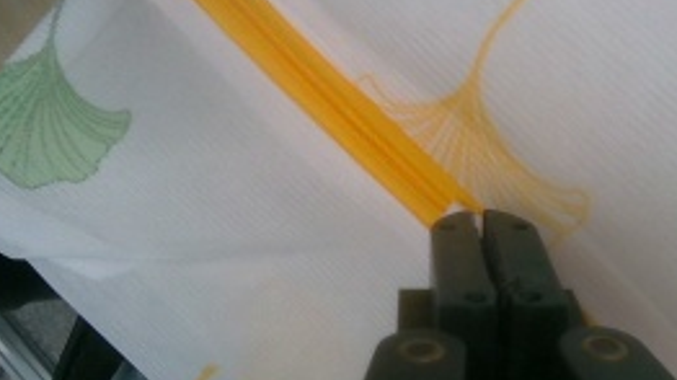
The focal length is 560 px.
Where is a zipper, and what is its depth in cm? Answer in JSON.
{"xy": [306, 73], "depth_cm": 13.3}
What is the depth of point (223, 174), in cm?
13.4
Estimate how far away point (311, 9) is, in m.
0.134
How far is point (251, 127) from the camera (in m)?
0.134
